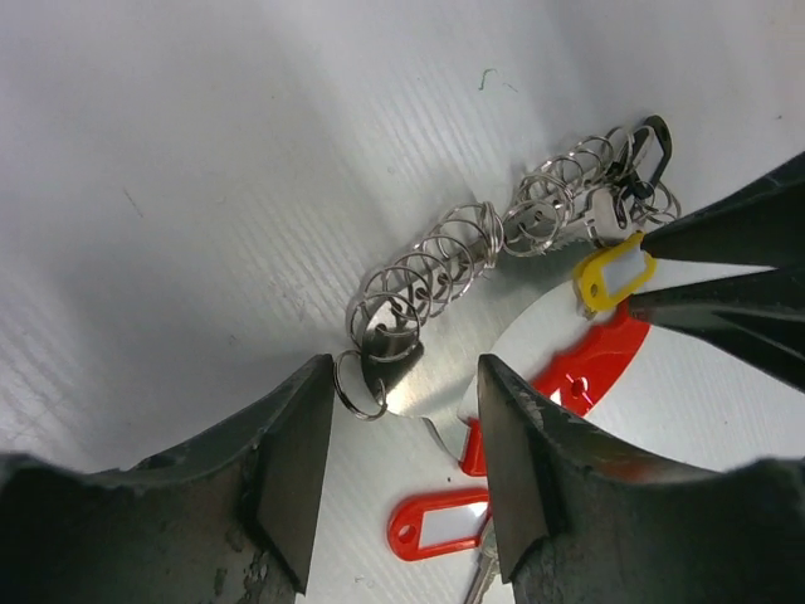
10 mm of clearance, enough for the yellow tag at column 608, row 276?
nope
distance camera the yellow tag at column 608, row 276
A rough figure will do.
8 in or so.
